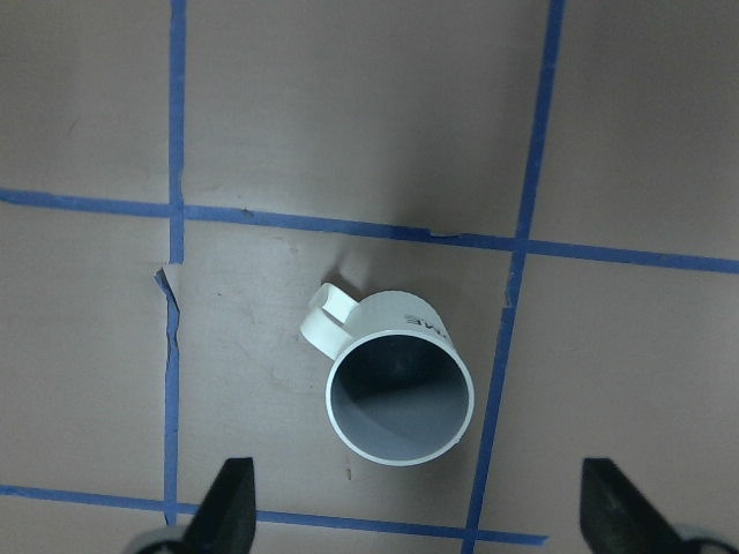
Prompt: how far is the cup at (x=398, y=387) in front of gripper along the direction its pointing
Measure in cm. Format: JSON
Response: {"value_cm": 22.7}

